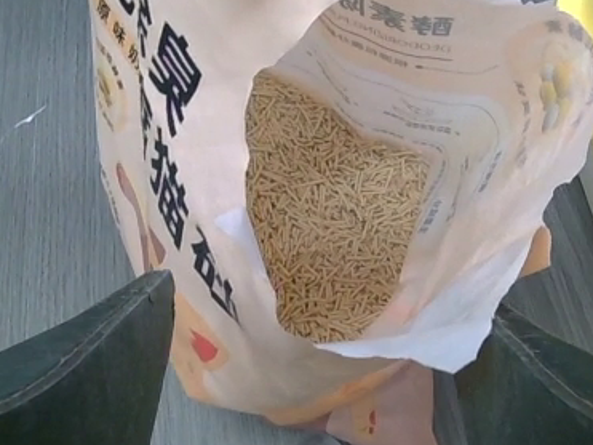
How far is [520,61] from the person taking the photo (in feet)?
0.542

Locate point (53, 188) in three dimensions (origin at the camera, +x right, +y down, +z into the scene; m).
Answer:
(-0.149, -0.021, 0.389)

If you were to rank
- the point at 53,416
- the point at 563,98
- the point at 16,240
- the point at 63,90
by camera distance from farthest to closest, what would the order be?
the point at 63,90 → the point at 16,240 → the point at 563,98 → the point at 53,416

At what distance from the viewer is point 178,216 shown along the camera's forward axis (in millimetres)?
170

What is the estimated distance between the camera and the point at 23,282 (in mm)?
359

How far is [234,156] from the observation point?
0.143m

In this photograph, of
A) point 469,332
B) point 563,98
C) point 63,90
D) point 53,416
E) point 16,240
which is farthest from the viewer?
point 63,90

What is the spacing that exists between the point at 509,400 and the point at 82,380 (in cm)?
6.7

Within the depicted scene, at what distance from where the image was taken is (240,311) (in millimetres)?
157

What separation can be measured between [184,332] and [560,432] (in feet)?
0.478

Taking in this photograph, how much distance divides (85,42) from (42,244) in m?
0.159

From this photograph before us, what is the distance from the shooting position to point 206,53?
0.143m

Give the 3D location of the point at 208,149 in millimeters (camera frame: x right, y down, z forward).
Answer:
(-21, -17, 149)

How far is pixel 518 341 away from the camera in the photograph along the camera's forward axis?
0.101 meters

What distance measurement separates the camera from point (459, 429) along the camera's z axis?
0.305 metres

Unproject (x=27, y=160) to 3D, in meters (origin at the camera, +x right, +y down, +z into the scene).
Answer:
(-0.169, -0.039, 0.400)

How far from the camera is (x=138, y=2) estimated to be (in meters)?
0.168

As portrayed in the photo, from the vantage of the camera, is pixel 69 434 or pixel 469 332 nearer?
pixel 69 434

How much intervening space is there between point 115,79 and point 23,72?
0.881 ft

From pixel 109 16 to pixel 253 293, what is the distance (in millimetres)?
108

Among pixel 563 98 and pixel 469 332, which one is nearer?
pixel 469 332

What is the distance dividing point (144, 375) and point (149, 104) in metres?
0.080

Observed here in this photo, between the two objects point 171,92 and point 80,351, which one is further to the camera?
point 171,92
